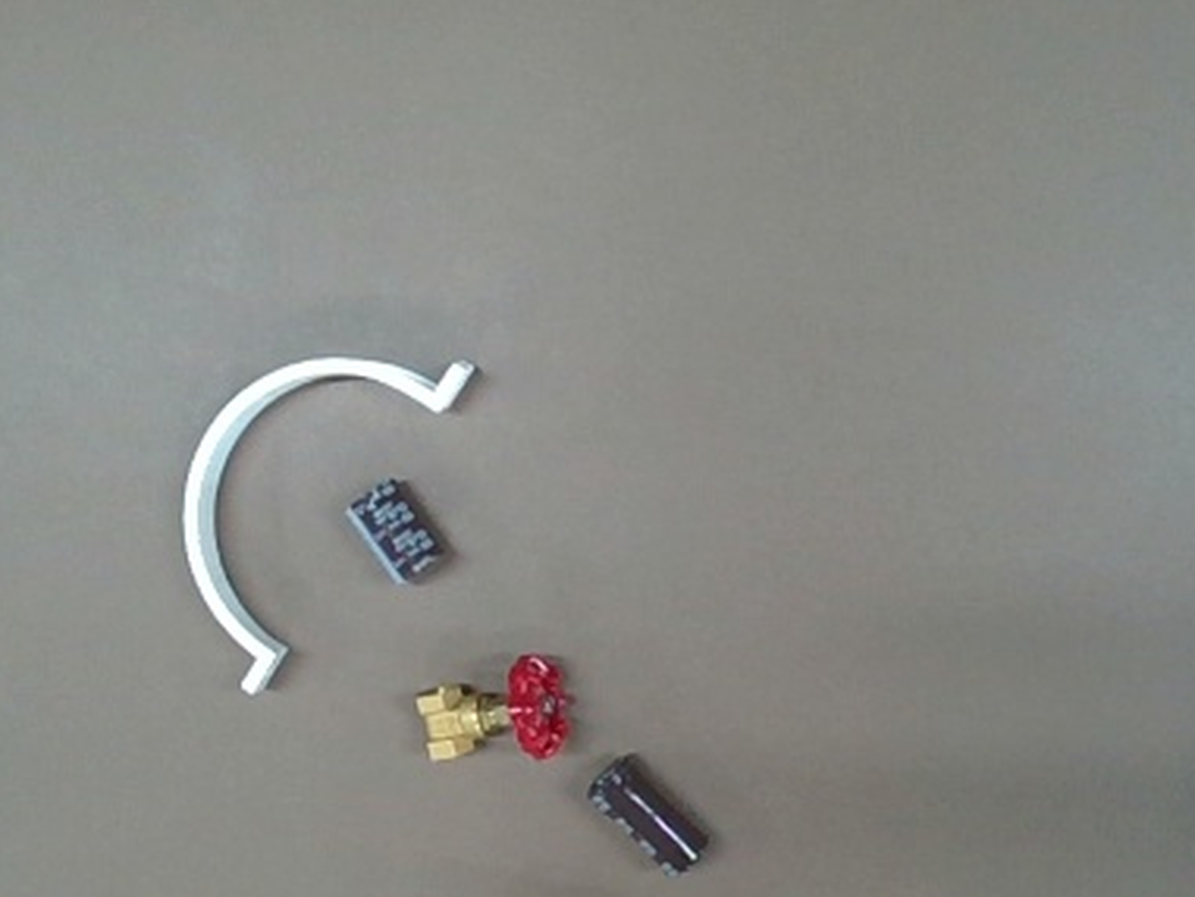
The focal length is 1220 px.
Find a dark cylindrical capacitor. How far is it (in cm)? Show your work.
Pixel: (647, 817)
Edges: (603, 766), (699, 862)
Apparent span = √((699 − 603)² + (862 − 766)²) = 136 px
True span ≈ 6.8 cm
Depth = focal length × true span ÷ apparent span = 1220 × 6.8 ÷ 136 = 61.0 cm
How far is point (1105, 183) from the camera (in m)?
0.58
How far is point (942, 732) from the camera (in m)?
0.62
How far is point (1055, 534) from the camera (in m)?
0.60
